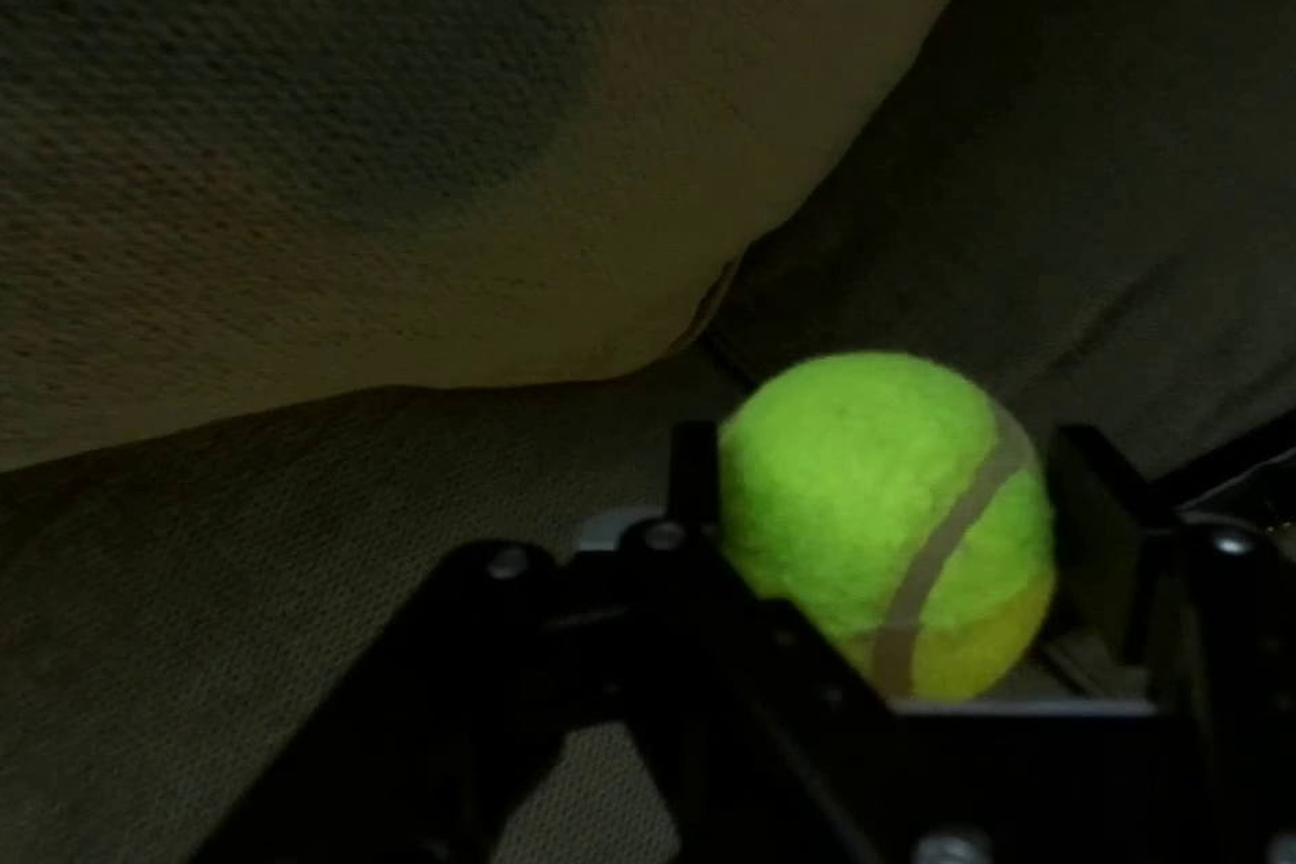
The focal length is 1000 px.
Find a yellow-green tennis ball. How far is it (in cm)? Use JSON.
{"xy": [886, 511], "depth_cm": 15.2}
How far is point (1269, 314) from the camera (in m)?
0.47
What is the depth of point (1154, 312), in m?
0.47
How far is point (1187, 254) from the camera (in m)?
0.47
